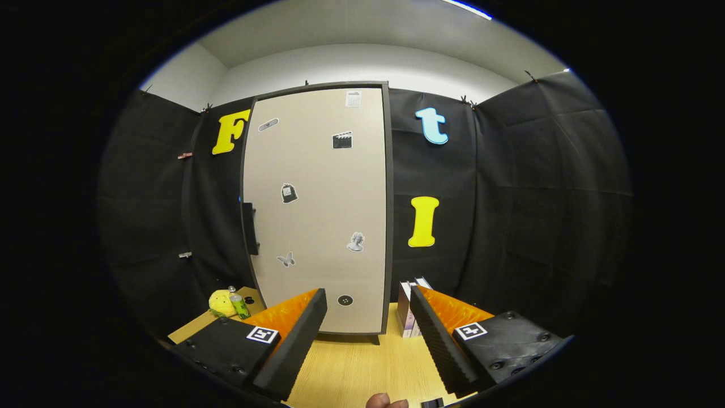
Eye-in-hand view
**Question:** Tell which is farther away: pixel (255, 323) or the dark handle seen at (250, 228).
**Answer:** The dark handle seen at (250, 228) is the more distant one.

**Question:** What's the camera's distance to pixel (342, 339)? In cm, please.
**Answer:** About 48.8 centimetres from the camera.

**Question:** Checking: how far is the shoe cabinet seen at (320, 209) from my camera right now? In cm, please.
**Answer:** About 41.4 centimetres.

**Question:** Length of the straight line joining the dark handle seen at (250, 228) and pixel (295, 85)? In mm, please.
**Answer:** roughly 1082 millimetres

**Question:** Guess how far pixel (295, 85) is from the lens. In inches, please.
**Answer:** Its depth is about 33.7 inches.

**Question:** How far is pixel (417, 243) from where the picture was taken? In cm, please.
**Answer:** Maybe 96.9 centimetres.

